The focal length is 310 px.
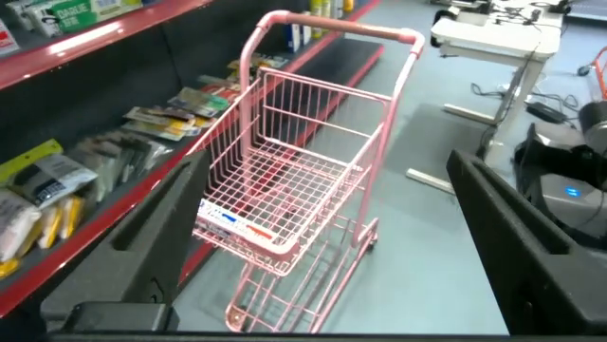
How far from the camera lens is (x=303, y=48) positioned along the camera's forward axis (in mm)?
1518

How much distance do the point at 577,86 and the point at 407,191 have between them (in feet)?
5.06

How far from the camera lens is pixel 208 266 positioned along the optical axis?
4.241 ft

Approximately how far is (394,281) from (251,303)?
54.7cm

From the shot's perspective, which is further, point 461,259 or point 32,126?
point 461,259

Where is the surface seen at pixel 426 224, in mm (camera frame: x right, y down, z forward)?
(576, 230, 1378)

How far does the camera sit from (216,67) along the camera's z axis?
145.6cm

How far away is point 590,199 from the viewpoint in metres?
1.13

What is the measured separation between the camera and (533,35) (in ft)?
3.46

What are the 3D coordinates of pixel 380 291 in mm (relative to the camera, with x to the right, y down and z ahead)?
(321, 449, 1183)

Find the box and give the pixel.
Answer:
(233, 220)

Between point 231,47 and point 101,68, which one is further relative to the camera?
point 231,47

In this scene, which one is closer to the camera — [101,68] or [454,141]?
[101,68]

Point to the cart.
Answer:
[329,22]

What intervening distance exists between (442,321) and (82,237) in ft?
3.84

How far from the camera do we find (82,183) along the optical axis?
2.752ft

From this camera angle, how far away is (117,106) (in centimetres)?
111.8

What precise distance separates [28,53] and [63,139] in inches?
17.57

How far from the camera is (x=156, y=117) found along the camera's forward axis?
3.730 feet
